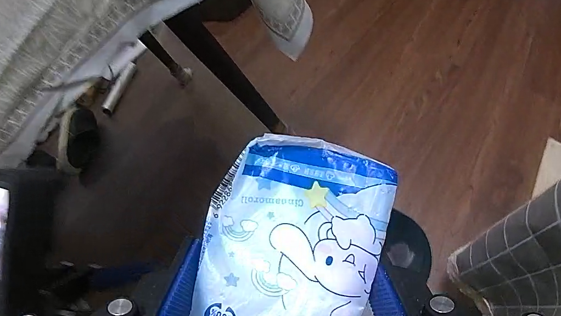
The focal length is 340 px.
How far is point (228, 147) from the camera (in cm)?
83.4
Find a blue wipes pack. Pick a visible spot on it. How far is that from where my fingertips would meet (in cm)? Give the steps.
Where the fingertips would meet: at (283, 245), depth ≈ 12.9 cm
Blue wipes pack: at (301, 211), depth ≈ 10.4 cm
Forward = object depth − fingertip depth = 10.4 − 12.9 = -2.5 cm
Right of the fingertips ≈ 0.5 cm
Down from the fingertips ≈ -1.8 cm
Distance = √(forward² + right² + down²) = √((-2.5)² + 0.5² + (-1.8)²) = 3.1 cm
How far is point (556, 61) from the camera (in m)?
0.643
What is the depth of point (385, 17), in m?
0.951
